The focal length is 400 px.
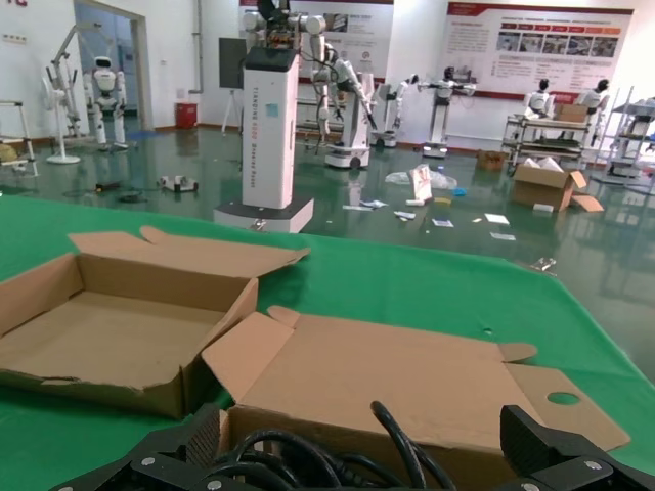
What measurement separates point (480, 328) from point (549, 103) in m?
6.527

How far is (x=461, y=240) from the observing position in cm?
321.9

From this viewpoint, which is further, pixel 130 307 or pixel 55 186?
pixel 55 186

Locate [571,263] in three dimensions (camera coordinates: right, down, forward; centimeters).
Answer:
(179.2, 11.5, 294.7)

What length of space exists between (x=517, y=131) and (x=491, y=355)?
6.423 m

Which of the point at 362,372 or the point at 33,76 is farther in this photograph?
the point at 33,76

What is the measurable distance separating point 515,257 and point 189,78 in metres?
6.171

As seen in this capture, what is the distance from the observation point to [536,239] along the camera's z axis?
3.388 meters

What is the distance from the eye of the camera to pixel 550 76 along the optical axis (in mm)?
6148

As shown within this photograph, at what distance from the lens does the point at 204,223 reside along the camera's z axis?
2.628ft

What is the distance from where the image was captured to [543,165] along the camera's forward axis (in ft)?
14.732

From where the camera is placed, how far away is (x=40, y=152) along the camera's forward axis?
4986 millimetres

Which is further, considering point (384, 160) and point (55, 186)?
point (384, 160)

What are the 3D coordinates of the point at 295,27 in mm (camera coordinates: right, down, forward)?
(-213, -1365, 2460)

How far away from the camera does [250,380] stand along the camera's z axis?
324mm

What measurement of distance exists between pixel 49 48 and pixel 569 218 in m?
6.463

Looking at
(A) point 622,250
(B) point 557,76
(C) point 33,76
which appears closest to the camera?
(A) point 622,250

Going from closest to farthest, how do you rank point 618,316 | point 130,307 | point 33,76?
point 130,307 → point 618,316 → point 33,76

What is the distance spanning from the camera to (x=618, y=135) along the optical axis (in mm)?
5434

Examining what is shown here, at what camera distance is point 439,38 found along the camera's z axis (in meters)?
6.345

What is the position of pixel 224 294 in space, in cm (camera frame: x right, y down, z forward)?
(-13.0, 5.7, 49.7)

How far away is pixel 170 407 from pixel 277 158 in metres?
2.342

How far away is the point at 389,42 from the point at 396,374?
23.248 feet
